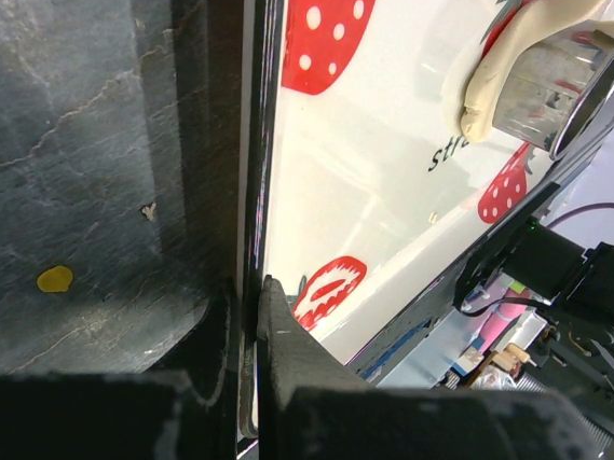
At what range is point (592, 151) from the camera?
0.680m

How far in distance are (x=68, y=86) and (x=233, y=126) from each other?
4.3cm

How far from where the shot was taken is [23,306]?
0.092 metres

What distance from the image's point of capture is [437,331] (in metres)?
0.528

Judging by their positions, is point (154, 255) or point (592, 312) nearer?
point (154, 255)

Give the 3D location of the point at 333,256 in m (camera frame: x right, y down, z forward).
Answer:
(0.010, 0.011, 0.194)

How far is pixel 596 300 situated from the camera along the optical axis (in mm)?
446

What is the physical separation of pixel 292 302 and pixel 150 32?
0.127 metres

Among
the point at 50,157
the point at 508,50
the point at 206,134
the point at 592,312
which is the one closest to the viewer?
the point at 50,157

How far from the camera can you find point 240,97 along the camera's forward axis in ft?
0.350

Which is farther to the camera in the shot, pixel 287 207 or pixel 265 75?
pixel 287 207

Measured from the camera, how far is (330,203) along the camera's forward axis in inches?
6.53

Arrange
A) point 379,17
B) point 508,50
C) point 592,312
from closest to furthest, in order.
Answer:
1. point 379,17
2. point 508,50
3. point 592,312

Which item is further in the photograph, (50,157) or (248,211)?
(248,211)

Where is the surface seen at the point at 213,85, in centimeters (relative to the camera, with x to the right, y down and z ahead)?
(-2.0, -3.1, 9.8)

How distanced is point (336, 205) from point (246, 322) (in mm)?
76

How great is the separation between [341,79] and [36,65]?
8.1 cm

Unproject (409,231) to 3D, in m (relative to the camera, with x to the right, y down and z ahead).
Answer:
(0.053, 0.001, 0.253)

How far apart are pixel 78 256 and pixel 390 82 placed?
10.6 cm

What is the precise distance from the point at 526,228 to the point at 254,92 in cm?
46.4

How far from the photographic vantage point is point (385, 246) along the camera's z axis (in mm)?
237

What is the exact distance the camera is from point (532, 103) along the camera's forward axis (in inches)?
8.13

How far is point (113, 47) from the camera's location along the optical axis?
0.251ft
